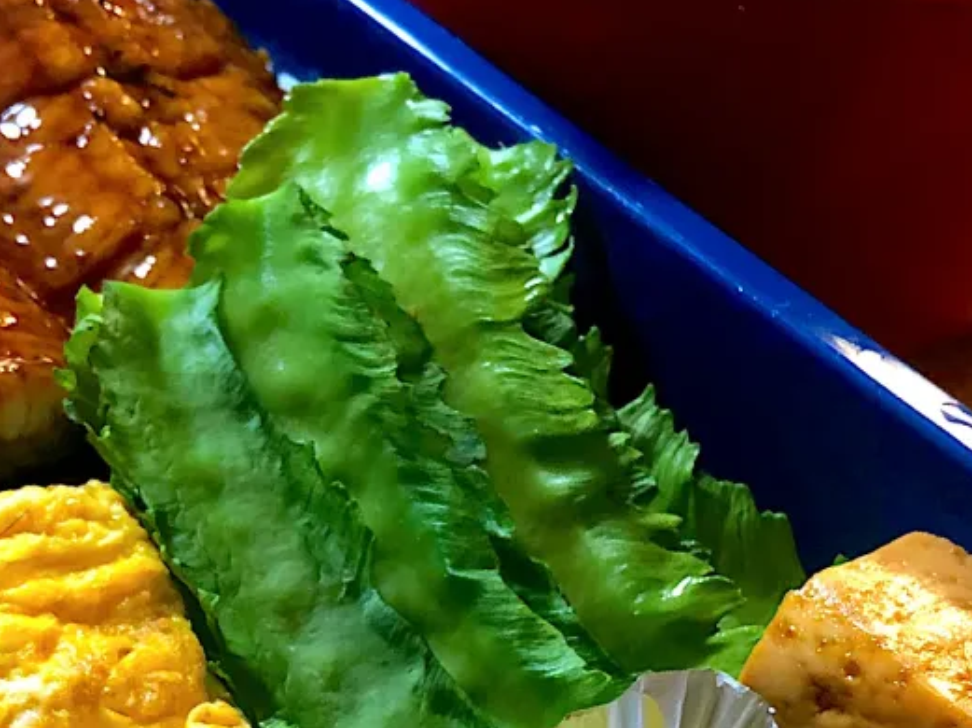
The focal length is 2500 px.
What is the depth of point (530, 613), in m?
0.23
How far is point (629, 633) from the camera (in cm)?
24.1
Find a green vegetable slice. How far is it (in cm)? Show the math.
Location: (500, 350)
Endpoints: (333, 81), (691, 663)
Span in the image = √((691 − 333)² + (663 − 81)²) = 683 px
True span ≈ 6.9 cm
Depth = focal length × true span ÷ span in the image = 2500 × 6.9 ÷ 683 = 25.3 cm
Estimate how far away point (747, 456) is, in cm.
26.2
